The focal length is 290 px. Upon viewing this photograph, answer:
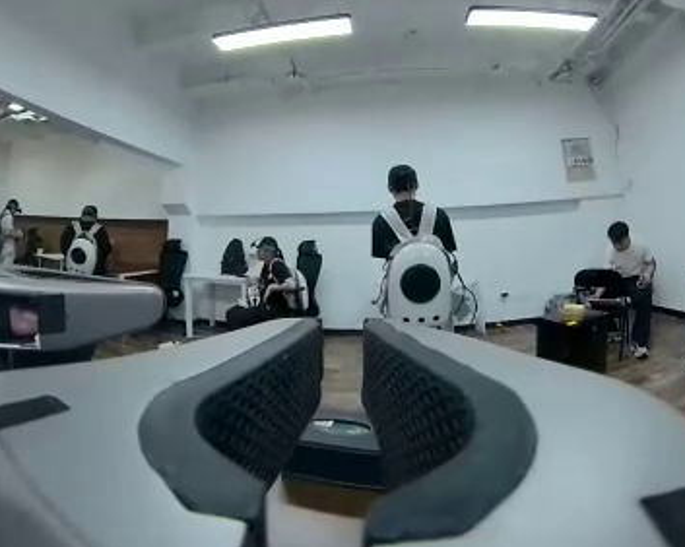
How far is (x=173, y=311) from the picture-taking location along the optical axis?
4.187 meters

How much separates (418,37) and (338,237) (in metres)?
2.773

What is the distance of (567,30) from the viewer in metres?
2.194

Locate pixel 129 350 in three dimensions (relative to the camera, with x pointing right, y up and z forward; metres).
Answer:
(-2.415, -1.028, 3.124)

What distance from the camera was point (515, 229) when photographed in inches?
139.17

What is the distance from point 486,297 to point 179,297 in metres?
4.104

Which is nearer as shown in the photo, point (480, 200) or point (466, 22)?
point (466, 22)

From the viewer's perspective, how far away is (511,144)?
10.830 feet

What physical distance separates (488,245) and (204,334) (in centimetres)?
390.4

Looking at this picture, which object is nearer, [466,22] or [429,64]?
[466,22]

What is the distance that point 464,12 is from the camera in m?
2.260

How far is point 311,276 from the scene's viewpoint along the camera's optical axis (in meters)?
3.480

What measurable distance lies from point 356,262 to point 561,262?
2738mm

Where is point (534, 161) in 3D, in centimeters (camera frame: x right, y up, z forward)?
(254.7, 130.2, 328.9)

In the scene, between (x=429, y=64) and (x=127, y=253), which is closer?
(x=429, y=64)

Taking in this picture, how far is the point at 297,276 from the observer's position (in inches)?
130.40

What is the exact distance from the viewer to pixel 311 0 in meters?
2.182

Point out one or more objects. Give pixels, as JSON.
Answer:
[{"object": "black box", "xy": [336, 443]}]
